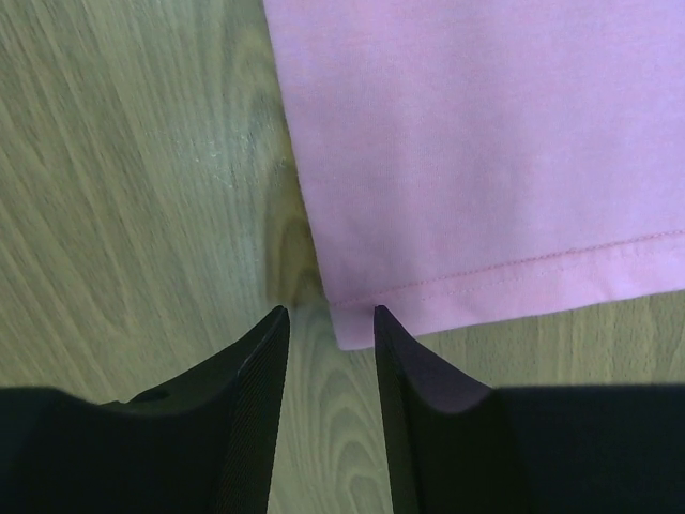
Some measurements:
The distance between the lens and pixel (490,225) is 0.145 m.
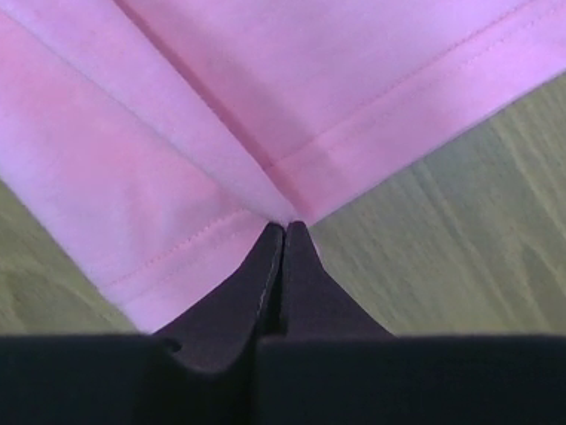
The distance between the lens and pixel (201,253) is 0.185 m.
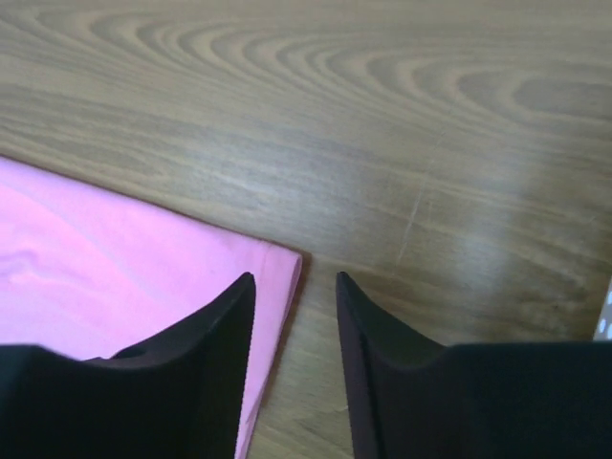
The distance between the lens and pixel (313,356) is 0.196 m.
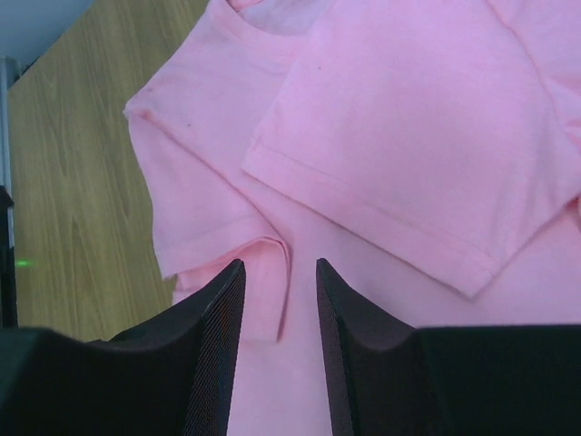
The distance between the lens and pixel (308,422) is 0.202 m.
